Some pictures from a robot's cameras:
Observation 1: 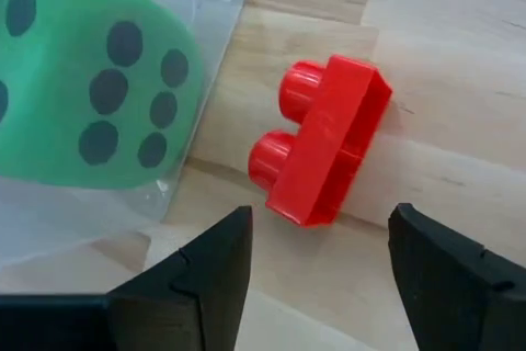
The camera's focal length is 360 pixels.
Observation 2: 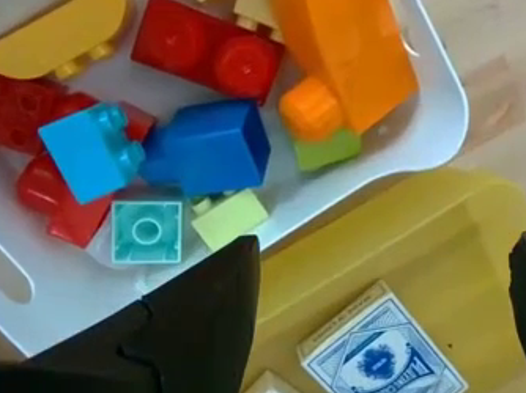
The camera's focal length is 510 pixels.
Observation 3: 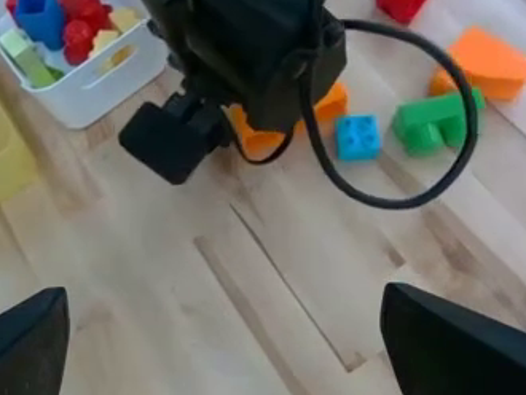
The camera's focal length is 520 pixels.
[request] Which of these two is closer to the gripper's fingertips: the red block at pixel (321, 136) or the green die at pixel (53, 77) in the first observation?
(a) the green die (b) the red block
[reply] (b)
